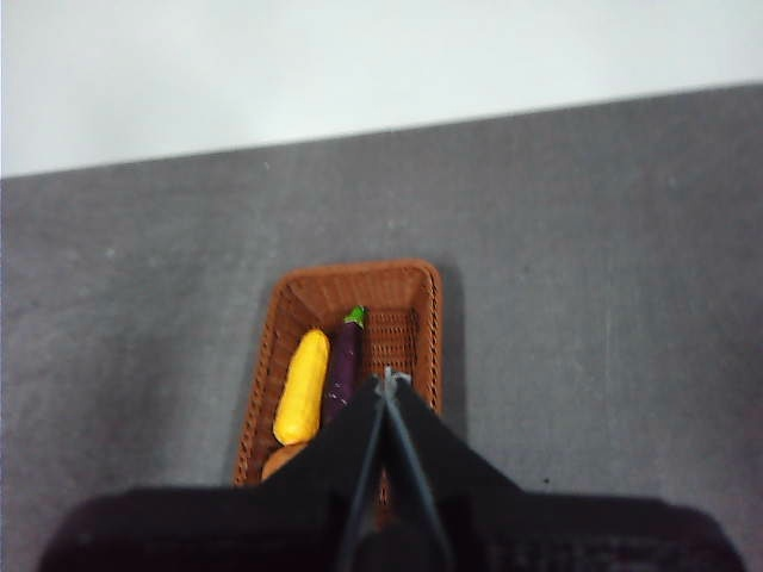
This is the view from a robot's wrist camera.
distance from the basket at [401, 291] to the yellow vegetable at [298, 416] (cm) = 18.1
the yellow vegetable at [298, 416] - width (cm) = 4.0
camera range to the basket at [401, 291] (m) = 0.613
